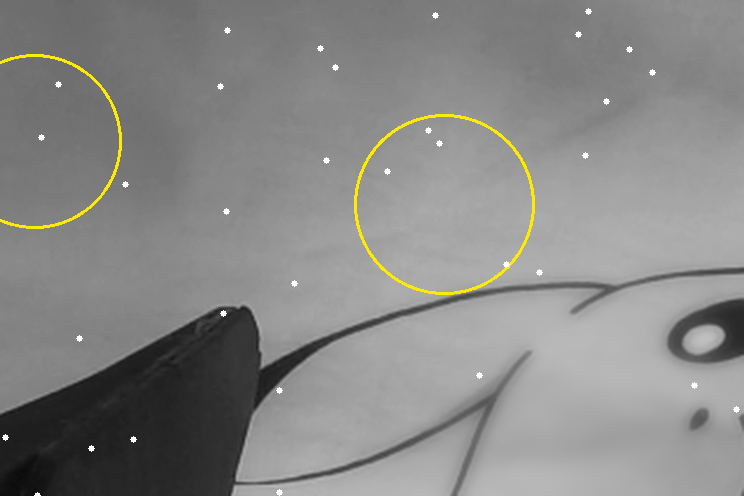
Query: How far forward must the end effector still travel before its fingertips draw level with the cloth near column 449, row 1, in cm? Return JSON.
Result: {"estimate_cm": 5.0}
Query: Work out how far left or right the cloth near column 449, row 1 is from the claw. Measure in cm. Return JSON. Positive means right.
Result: {"right_cm": -1.2}
